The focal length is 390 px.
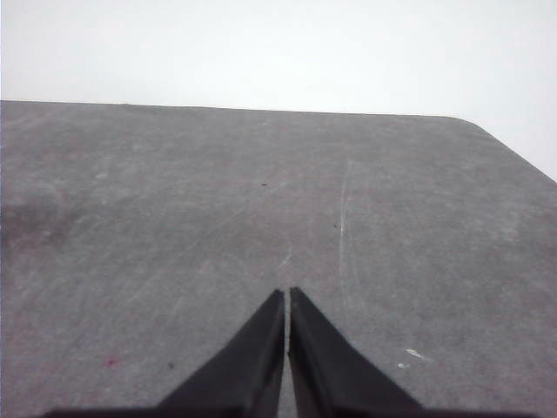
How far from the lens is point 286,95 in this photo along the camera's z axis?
0.687 metres

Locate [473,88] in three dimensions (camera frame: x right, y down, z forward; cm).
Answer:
(32.3, -20.6, 68.4)

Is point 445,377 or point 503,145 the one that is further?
point 503,145

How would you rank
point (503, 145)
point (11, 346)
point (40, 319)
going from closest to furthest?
point (11, 346), point (40, 319), point (503, 145)

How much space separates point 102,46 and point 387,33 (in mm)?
462

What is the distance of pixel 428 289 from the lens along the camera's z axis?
1.044 feet

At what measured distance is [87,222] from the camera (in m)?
0.370

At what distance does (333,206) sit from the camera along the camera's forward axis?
42.4cm

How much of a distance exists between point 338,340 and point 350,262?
25.5cm

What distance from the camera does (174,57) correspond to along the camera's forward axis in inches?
25.63

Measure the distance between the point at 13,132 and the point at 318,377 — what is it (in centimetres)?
62.5

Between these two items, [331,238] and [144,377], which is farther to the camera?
[331,238]

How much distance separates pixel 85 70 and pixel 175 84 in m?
0.147

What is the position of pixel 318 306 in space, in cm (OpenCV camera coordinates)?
(2.4, 7.4, 29.3)

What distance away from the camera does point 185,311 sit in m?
0.282

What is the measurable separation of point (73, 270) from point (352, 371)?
296 mm

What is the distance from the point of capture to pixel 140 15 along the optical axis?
2.028 ft

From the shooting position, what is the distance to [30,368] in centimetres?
23.5

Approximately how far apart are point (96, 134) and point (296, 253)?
1.240ft

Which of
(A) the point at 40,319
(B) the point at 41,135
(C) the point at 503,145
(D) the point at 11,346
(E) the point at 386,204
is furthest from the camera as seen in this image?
(C) the point at 503,145

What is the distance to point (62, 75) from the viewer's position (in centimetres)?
66.2

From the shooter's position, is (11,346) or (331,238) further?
(331,238)

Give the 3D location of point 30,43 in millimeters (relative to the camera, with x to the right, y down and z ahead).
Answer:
(-411, -266, 634)
